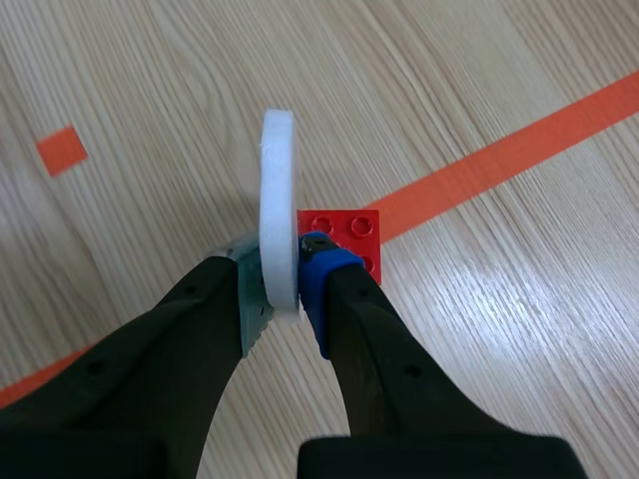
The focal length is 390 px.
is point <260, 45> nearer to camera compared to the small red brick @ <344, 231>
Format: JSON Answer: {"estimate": false}
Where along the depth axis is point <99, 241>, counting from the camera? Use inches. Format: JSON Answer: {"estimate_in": 7.2}
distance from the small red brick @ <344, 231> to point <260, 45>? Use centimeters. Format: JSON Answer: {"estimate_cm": 11.9}
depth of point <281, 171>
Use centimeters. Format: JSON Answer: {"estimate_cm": 9.1}
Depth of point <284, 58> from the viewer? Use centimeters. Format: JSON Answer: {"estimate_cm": 20.5}
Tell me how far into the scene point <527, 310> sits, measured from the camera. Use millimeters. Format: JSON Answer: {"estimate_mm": 185}
